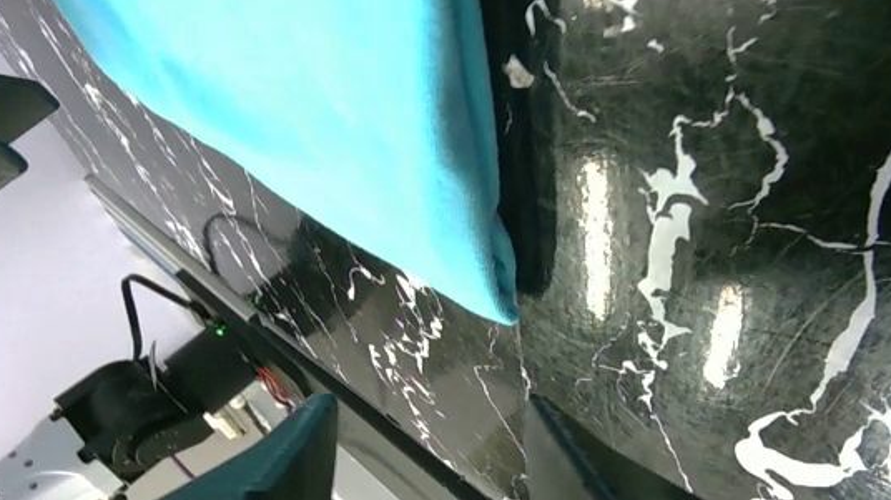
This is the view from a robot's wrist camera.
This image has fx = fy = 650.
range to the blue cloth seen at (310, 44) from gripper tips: 9 cm
